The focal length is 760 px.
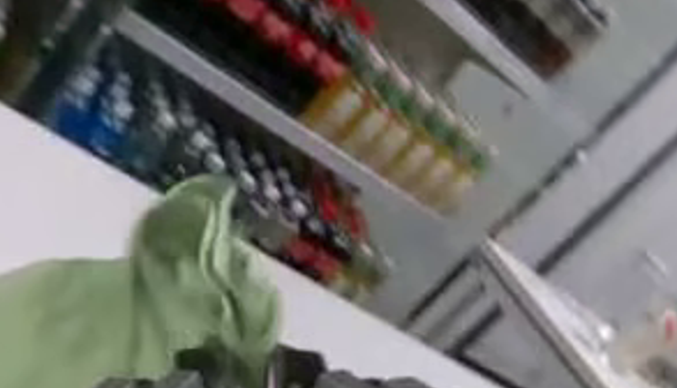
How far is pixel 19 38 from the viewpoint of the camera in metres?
1.159

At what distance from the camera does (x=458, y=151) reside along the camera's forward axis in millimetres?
1654

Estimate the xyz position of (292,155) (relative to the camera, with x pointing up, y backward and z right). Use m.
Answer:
(0.086, -1.727, -0.109)

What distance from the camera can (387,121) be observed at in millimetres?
1538

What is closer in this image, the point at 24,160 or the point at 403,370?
the point at 24,160

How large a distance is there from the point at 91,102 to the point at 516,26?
0.861 meters

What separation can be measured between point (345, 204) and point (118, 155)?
1.837 feet

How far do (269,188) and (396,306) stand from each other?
20.58 inches

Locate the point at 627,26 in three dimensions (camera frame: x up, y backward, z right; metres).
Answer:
(0.361, -1.758, 0.608)

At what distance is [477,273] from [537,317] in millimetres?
193

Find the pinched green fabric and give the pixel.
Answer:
(209,259)

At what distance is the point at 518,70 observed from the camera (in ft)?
5.231

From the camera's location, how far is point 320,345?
0.607 m

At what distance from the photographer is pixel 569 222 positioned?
2.799 m

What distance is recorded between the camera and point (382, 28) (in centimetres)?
179.1

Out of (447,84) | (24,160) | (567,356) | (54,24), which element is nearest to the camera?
(24,160)

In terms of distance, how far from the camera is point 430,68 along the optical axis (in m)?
1.916

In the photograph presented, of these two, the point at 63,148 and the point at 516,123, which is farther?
the point at 516,123
